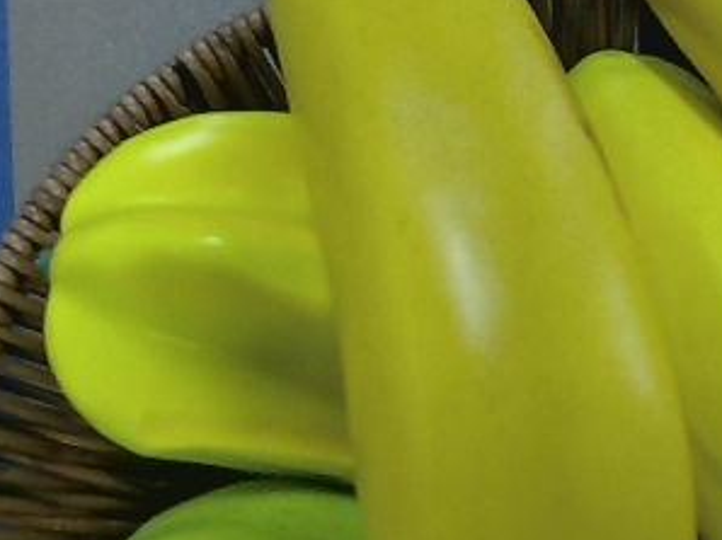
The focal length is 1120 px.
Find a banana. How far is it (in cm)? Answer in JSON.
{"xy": [517, 432], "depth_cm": 12.1}
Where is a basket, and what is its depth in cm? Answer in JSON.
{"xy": [23, 497], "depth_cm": 21.6}
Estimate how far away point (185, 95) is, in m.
0.23
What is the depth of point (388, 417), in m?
0.13
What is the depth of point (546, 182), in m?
0.13
